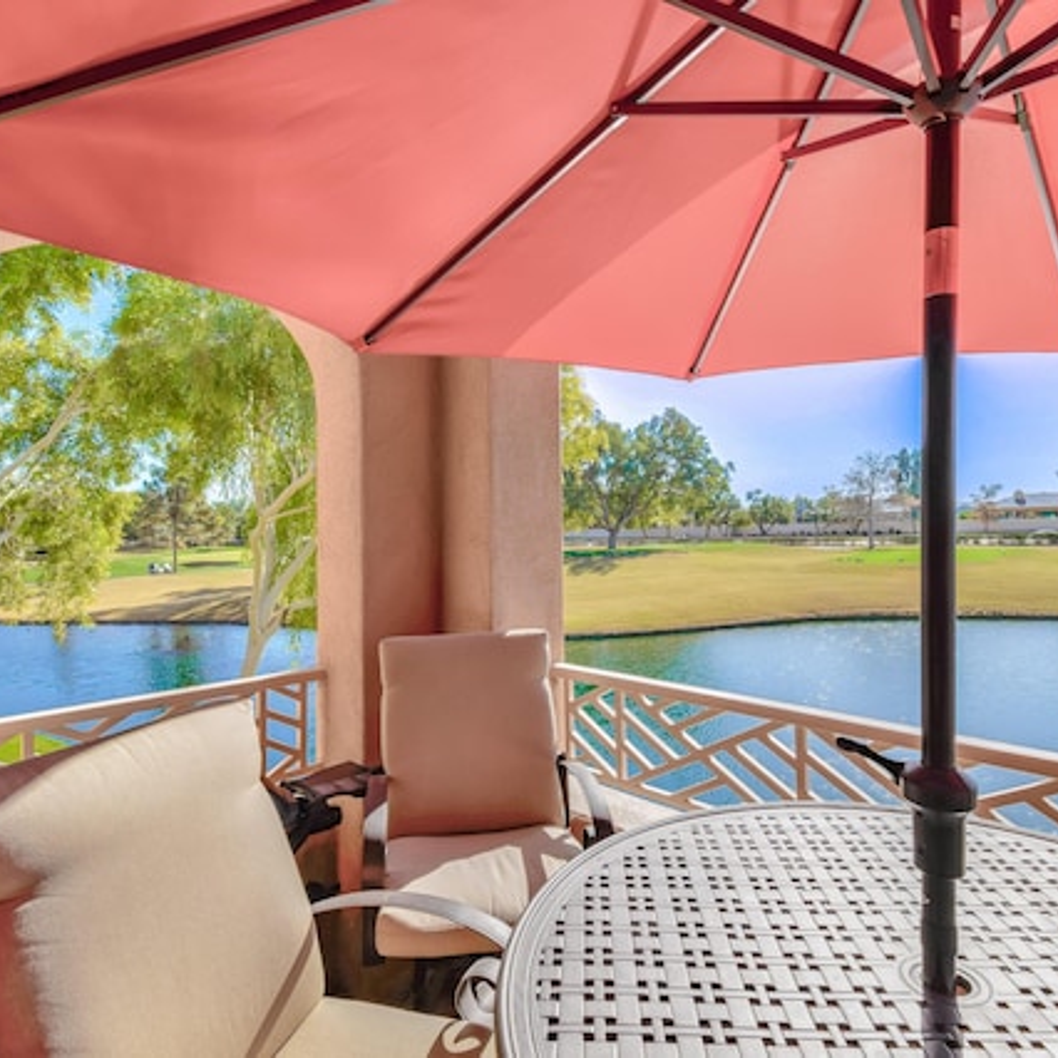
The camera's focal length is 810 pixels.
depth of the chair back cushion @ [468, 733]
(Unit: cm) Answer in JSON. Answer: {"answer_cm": 234.8}
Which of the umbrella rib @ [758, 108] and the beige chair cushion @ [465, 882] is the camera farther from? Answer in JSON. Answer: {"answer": "beige chair cushion"}
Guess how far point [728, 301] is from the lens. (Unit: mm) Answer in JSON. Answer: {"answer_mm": 1828}
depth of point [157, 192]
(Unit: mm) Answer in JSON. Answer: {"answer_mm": 1373}
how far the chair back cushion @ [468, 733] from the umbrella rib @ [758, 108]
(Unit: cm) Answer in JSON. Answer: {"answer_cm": 173.8}
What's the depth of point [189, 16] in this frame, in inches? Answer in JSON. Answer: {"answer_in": 48.7}
